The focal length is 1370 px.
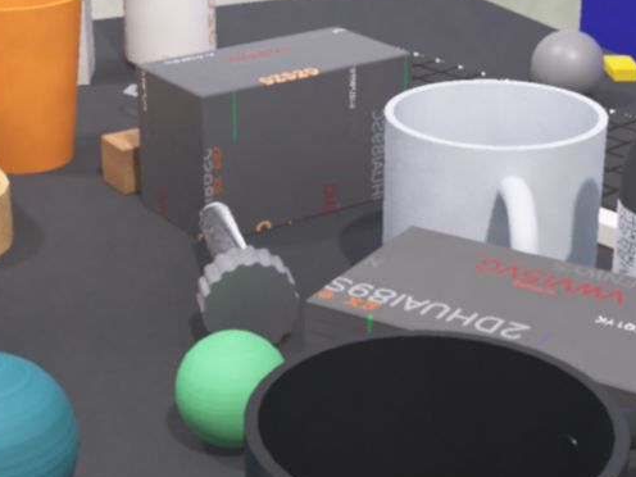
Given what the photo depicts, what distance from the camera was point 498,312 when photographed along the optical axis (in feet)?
1.270

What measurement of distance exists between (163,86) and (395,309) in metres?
0.274

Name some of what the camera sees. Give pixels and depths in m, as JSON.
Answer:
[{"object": "ball", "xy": [222, 384], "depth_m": 0.452}, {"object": "bolt", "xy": [242, 282], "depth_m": 0.525}, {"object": "box", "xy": [268, 127], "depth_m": 0.628}, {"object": "cup", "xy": [19, 68], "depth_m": 0.687}]

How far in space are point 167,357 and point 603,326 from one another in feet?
0.678

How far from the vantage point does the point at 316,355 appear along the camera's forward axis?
1.059ft

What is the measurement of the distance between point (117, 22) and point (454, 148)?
1.788 ft

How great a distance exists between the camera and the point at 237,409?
0.452 metres

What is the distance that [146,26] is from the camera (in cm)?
86.9

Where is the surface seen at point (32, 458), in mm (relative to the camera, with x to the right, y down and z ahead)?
(-84, 64, 401)

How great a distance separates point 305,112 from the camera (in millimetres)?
638

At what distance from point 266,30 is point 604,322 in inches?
25.04

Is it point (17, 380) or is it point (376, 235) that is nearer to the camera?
point (17, 380)

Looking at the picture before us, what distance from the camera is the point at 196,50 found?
88.0 cm

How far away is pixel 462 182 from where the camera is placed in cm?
51.8

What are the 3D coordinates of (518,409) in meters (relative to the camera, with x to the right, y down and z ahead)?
(0.048, 0.041, 0.331)

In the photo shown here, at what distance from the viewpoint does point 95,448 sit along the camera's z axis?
1.552ft
